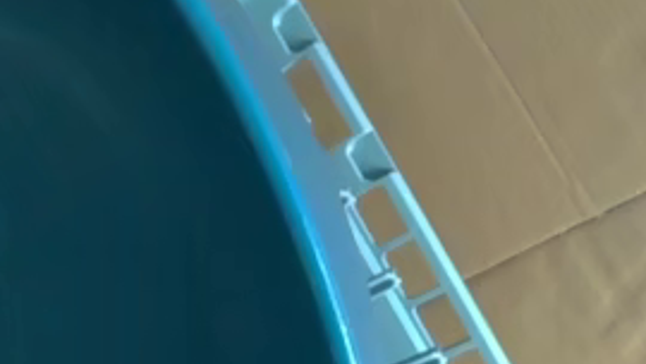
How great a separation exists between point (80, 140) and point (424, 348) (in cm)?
40.2

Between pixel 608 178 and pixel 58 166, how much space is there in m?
0.447

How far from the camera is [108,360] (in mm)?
138

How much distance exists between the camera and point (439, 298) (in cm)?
51.2

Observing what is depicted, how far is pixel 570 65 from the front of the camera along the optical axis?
1.662ft

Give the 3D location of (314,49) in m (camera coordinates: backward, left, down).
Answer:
(-0.497, 0.005, -0.085)

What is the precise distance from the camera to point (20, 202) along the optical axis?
0.139 meters

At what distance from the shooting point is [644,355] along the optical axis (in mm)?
533

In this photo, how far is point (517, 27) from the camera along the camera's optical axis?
1.693 feet

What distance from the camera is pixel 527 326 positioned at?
22.37 inches

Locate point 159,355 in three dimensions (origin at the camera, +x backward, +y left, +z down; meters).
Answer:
(-0.134, 0.028, 0.030)

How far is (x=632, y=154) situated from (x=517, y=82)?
3.53 inches

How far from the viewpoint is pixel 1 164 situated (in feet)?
0.456

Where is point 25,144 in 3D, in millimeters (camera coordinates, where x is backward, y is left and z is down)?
(-137, 51, -6)

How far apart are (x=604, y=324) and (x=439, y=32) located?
237 millimetres

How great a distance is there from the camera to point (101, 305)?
5.39 inches

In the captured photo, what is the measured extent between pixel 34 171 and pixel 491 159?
44.6 cm

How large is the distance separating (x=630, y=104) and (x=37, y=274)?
0.439 m
